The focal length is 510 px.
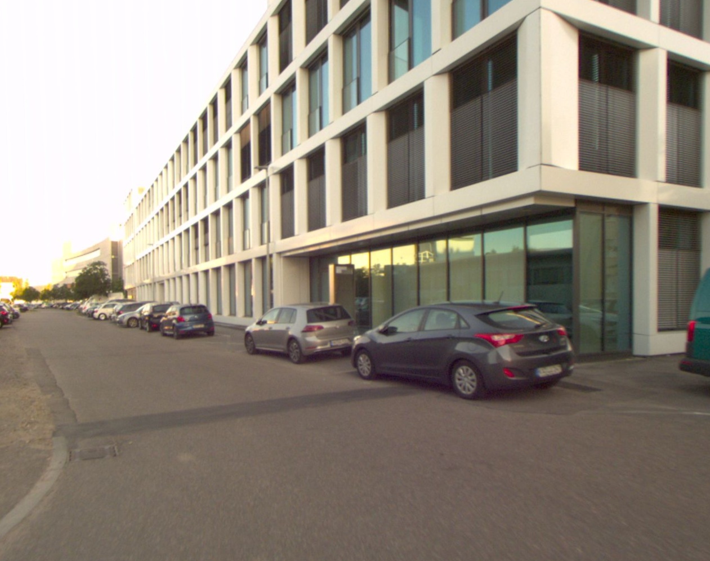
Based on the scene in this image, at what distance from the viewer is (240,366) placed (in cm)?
1266

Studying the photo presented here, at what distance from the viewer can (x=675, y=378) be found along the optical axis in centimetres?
1027

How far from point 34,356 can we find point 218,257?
57.1 ft

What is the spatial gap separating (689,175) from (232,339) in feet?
48.8

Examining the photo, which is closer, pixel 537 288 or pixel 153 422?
pixel 153 422

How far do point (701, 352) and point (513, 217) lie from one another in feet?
16.9

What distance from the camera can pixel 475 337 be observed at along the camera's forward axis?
25.9 ft

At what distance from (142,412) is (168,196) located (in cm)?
4128

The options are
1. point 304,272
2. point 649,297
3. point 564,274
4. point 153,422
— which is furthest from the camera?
point 564,274

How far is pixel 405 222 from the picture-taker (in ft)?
46.0

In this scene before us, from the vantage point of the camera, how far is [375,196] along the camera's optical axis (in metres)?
15.3

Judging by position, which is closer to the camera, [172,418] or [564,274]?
[172,418]

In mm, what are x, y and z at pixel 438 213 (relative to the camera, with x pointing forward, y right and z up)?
(12863, 1811, 1569)

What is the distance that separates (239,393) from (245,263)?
18.3 m

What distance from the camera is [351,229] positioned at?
16.4m

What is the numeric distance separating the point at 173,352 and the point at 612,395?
12.2m

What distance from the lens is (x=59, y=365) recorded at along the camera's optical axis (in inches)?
502

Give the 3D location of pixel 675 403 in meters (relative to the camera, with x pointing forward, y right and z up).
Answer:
(8.32, 4.56, -1.83)

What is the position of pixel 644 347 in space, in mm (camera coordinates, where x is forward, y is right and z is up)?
(12450, 6160, -1530)

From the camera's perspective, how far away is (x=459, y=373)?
7.98 meters

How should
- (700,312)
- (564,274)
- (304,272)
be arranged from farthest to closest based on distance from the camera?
1. (564,274)
2. (304,272)
3. (700,312)

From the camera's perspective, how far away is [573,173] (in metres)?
11.1

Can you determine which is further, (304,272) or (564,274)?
(564,274)
